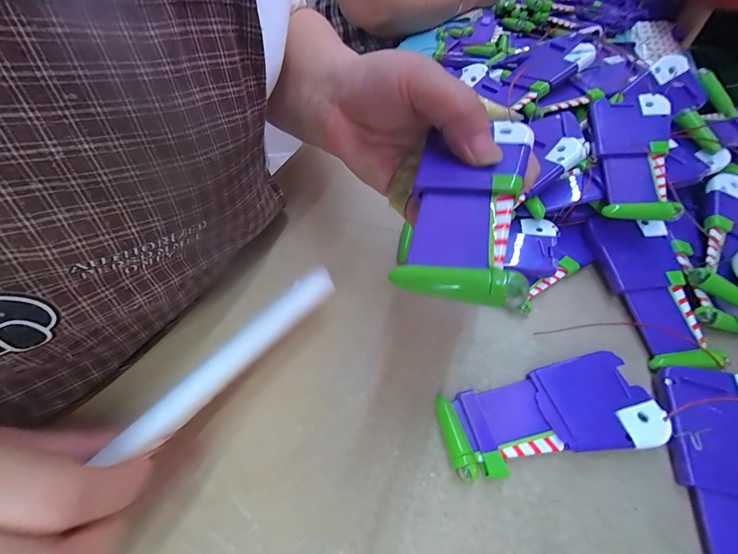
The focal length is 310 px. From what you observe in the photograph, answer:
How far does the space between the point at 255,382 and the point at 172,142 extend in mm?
143

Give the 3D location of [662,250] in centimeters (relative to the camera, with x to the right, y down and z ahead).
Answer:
(21.7, -2.0, 23.0)

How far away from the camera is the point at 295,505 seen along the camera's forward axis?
0.546 feet

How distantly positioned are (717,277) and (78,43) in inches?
14.30

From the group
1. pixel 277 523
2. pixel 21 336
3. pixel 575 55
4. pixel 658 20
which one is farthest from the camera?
pixel 658 20

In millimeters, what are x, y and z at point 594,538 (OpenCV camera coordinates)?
(113, 130, 155)

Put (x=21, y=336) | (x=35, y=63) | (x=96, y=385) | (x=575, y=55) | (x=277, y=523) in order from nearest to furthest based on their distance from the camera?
(x=35, y=63), (x=21, y=336), (x=277, y=523), (x=96, y=385), (x=575, y=55)

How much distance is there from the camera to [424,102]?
14.6cm

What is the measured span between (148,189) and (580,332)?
0.27 meters

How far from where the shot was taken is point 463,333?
0.22 m

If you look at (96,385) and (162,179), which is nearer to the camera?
(162,179)

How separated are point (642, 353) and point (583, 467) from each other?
0.287 ft

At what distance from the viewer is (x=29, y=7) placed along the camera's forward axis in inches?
4.07

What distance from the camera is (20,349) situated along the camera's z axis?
138 mm

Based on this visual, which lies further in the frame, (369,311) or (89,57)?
(369,311)

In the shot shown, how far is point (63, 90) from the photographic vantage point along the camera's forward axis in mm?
116

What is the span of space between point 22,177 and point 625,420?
0.30 m

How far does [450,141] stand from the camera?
14.3 cm

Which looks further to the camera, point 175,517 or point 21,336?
point 175,517

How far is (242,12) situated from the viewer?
0.15 metres

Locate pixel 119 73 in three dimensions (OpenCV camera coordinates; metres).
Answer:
(-0.099, -0.081, 0.123)

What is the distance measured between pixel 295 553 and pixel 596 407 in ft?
0.59

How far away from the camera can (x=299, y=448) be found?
0.18 m
